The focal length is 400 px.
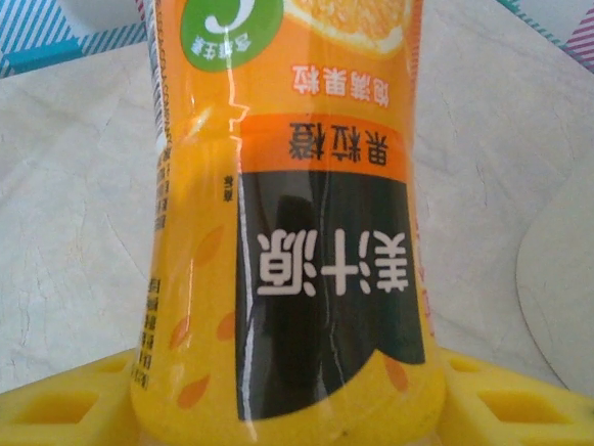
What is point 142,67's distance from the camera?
1.489ft

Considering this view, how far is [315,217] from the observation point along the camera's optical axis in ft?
0.20

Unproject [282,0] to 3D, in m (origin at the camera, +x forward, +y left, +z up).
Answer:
(0.065, 0.002, 0.036)

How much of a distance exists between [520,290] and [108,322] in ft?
1.04

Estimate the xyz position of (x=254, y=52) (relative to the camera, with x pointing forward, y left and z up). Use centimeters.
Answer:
(6.5, 0.7, 2.8)

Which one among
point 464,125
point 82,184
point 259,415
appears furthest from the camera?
point 464,125

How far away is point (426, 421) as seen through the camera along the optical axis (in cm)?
6.3

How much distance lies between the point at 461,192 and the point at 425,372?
336mm

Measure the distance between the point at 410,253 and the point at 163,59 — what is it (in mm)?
57

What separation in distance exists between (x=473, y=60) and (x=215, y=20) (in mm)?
487

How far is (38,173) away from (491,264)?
0.41 meters

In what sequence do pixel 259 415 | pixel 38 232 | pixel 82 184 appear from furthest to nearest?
pixel 82 184 > pixel 38 232 > pixel 259 415

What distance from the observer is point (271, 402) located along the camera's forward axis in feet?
0.18

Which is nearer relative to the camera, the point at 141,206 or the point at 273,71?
the point at 273,71

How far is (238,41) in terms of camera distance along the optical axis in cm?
6.6

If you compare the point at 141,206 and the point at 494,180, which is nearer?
the point at 141,206

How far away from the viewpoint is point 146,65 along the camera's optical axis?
1.493ft

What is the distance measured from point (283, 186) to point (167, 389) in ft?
0.12

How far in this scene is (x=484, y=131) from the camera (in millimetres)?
413

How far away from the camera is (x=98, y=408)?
0.209 ft

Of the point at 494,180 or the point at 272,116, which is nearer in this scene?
the point at 272,116

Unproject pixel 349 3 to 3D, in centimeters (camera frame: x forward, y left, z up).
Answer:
(6.7, -0.9, 3.7)

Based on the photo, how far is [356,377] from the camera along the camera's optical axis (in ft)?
0.19
